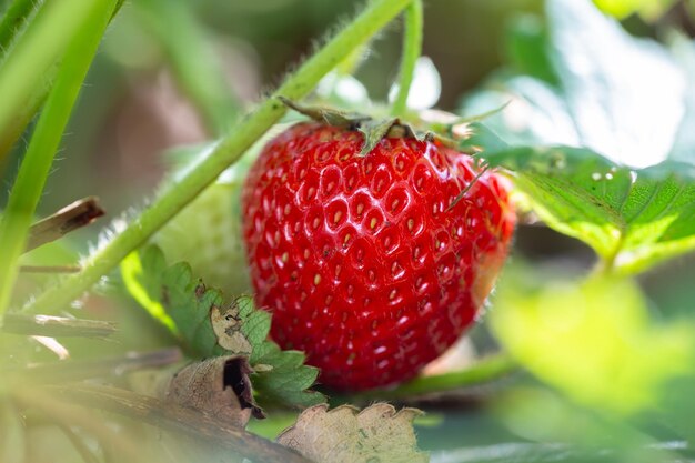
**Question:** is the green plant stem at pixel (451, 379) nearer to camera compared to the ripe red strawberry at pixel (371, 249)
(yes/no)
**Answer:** No

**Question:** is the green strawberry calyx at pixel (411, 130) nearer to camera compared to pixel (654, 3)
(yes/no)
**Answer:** Yes

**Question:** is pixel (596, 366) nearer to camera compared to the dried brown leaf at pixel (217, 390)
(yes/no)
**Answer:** No

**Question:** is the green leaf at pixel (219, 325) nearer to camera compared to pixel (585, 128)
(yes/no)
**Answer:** Yes

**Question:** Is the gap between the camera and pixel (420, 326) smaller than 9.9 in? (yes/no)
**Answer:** Yes

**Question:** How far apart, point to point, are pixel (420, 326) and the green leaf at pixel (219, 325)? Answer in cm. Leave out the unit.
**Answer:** 2.7

